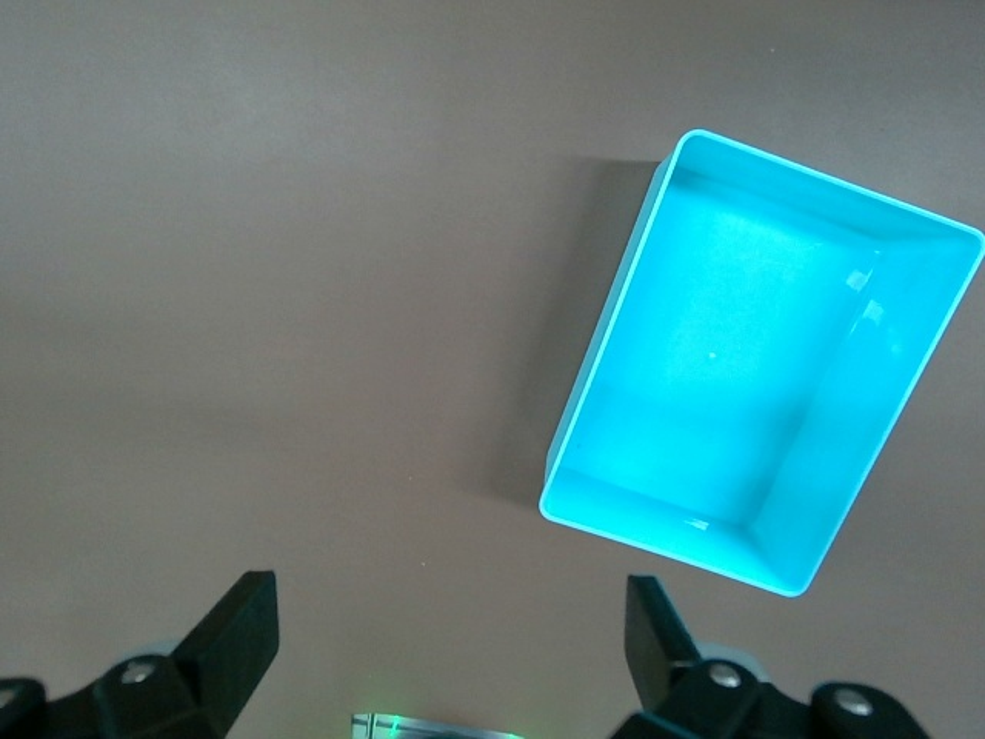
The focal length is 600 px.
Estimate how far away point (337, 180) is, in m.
0.536
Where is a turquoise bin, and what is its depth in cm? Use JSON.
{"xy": [781, 304], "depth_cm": 54.6}
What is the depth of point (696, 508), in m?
0.596
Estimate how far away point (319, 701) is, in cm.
67.0
